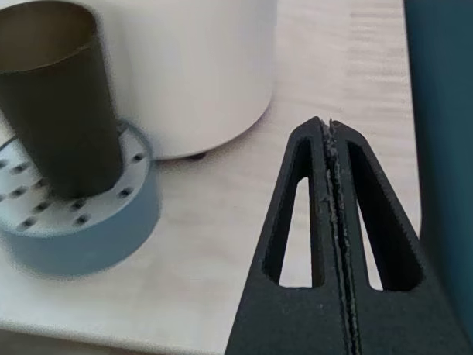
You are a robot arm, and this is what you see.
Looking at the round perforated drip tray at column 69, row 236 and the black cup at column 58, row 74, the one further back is the round perforated drip tray.
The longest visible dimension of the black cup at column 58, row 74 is 0.129m.
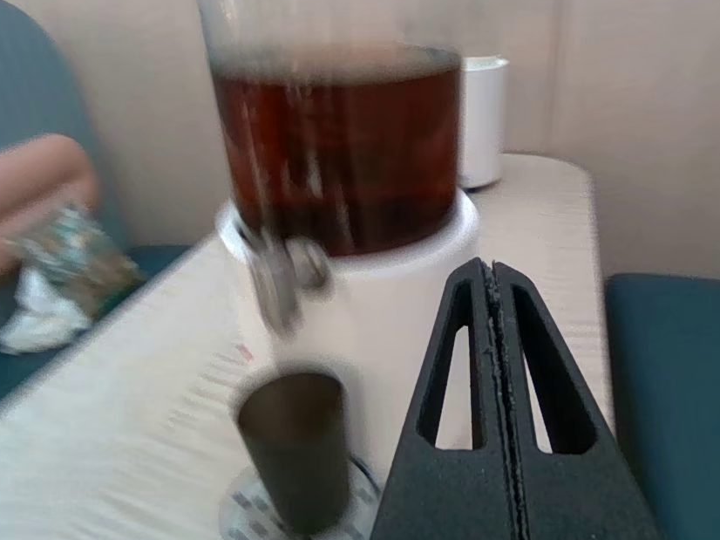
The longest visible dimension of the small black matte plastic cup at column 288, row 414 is 0.117m.
